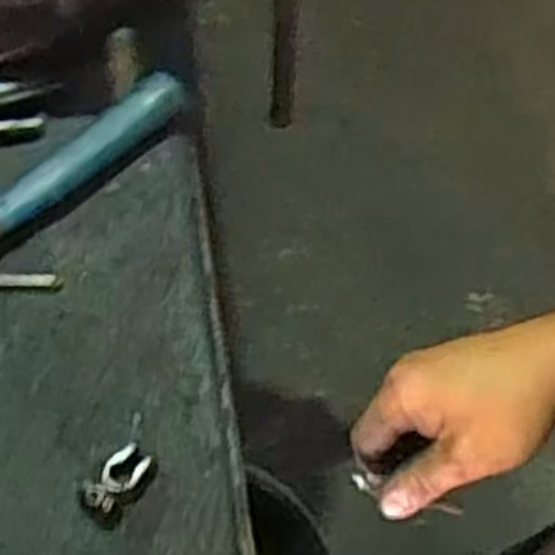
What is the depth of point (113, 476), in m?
0.606
